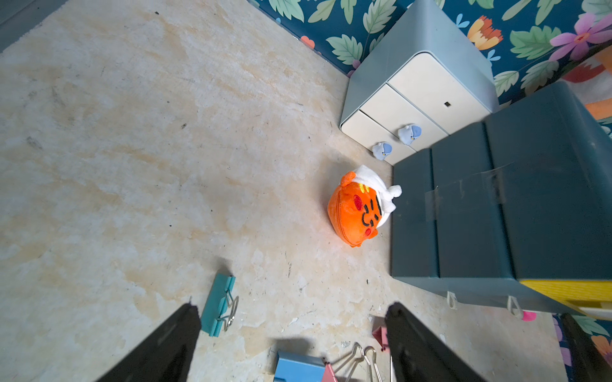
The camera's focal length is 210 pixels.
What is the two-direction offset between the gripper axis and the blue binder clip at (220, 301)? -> 0.076 meters left; 0.098 meters down
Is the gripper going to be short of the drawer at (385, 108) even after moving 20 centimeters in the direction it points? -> yes
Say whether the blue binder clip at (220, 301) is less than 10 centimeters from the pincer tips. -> no
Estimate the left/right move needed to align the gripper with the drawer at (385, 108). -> 0.137 meters right
